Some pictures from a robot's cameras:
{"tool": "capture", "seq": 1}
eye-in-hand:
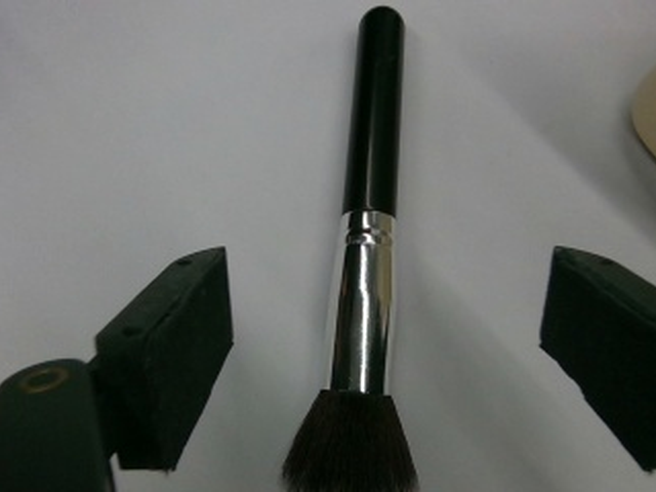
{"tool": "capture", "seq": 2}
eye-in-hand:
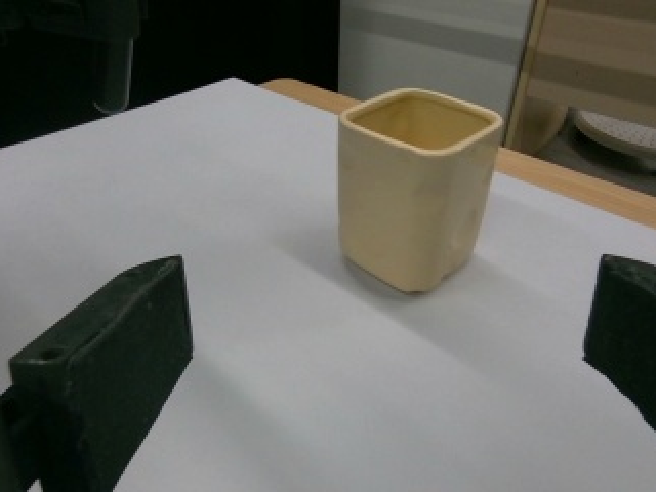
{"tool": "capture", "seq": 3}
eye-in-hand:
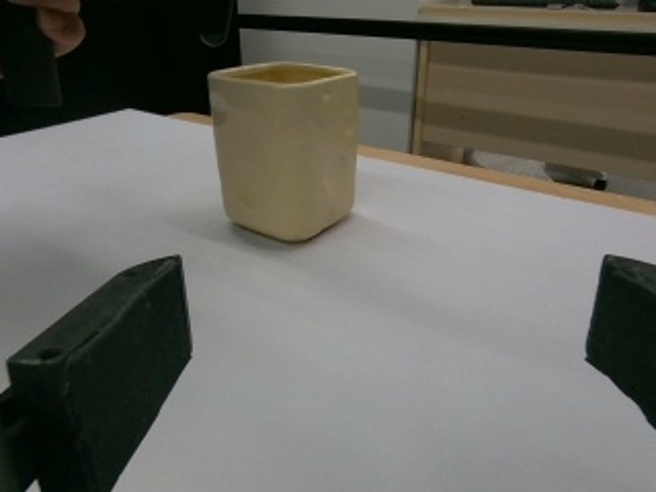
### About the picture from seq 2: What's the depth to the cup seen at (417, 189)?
24.4 cm

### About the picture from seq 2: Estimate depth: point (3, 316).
29.7 cm

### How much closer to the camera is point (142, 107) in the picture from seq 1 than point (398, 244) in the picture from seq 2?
11.6 cm

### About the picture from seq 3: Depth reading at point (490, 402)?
19.3 cm

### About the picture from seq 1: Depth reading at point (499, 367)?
13.4 cm

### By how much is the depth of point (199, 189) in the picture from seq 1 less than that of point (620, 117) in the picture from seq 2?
111.7 cm

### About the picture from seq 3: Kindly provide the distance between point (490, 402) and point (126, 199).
33.4 cm

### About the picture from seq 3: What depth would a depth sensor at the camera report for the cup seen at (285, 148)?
27.6 cm

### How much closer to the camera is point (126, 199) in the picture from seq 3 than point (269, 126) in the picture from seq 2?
13.3 cm

